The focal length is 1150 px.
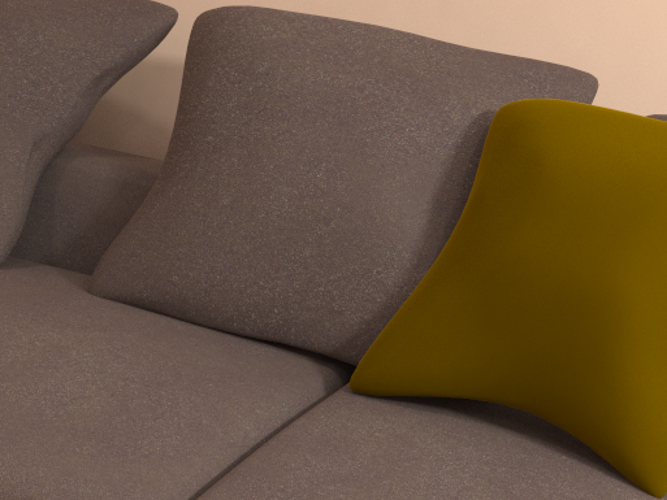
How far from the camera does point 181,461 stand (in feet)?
4.52

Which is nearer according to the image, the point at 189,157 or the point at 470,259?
the point at 470,259

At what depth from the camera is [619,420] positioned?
1475 mm

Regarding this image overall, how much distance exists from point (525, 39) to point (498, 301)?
1019 millimetres

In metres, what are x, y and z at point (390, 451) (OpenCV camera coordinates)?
(0.08, 0.26, 1.50)

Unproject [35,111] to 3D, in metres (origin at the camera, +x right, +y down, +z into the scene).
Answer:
(-0.57, -0.26, 2.26)

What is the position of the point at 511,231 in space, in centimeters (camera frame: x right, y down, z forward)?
(26, -3, 165)

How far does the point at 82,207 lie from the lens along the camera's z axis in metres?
2.32

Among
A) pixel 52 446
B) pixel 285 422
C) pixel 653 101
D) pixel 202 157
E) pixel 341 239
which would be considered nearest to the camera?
pixel 52 446

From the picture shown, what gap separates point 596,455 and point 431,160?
58 cm

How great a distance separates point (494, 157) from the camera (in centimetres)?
179

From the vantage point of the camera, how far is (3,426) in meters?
1.38

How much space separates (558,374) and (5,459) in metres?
0.72

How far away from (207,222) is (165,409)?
1.68ft

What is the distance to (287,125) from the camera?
6.43ft

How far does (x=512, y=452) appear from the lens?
5.06 ft

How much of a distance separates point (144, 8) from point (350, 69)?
570 mm

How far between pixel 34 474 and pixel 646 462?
75 cm

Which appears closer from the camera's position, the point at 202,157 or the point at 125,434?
the point at 125,434

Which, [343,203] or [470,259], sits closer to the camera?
[470,259]

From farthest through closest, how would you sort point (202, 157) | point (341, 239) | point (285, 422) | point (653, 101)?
point (653, 101) > point (202, 157) > point (341, 239) > point (285, 422)

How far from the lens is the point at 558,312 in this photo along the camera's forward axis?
5.08 feet

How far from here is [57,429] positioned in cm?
140
